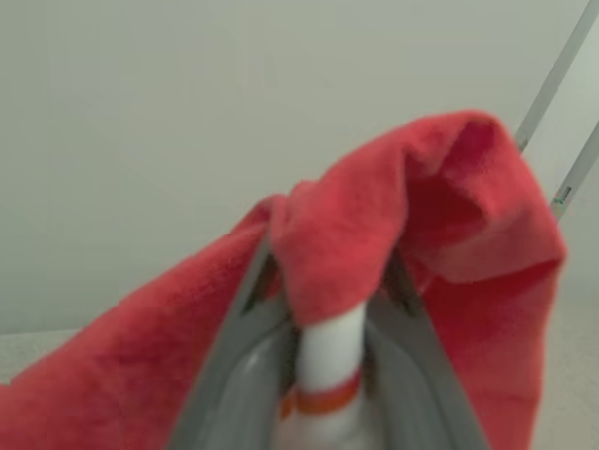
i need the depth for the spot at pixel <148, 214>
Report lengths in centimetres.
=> 68.2 cm
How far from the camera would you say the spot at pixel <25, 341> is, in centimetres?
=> 35.9 cm
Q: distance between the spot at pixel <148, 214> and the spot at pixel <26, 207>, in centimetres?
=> 13.9 cm
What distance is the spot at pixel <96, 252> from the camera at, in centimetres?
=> 66.9 cm
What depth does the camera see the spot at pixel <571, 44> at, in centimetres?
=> 103.2 cm
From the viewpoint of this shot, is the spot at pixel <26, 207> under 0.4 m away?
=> No
